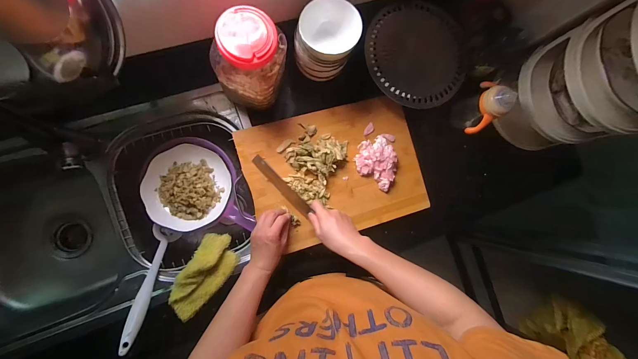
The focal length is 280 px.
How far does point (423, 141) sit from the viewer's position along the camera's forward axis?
0.82m

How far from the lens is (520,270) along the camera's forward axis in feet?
4.57

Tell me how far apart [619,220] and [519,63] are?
541 millimetres

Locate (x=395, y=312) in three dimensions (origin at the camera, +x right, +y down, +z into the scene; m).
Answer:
(0.095, 0.165, 0.343)

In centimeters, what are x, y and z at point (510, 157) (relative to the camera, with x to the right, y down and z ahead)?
(73.7, -8.7, 106.2)

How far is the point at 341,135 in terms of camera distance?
2.077 feet

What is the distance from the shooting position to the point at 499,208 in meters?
1.25

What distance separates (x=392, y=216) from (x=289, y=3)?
1.630 ft

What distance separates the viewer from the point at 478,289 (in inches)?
59.14

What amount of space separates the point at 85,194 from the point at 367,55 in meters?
0.79

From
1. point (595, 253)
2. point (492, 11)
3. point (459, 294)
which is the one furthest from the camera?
point (595, 253)

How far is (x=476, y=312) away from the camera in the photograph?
1.269 feet

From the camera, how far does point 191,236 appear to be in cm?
69.6

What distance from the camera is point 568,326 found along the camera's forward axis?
1313 mm

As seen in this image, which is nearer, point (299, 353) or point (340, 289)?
point (299, 353)

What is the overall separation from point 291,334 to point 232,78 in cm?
45.4

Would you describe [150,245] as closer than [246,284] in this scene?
No

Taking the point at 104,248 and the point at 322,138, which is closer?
the point at 322,138

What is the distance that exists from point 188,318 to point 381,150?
0.54m

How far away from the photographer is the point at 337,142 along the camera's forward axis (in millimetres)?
616

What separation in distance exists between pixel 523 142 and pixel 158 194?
0.99 m

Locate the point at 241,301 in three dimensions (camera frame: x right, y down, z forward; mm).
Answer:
(-131, 205, 463)

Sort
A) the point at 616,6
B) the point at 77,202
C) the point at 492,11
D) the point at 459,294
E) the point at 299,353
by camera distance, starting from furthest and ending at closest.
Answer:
1. the point at 77,202
2. the point at 492,11
3. the point at 616,6
4. the point at 459,294
5. the point at 299,353
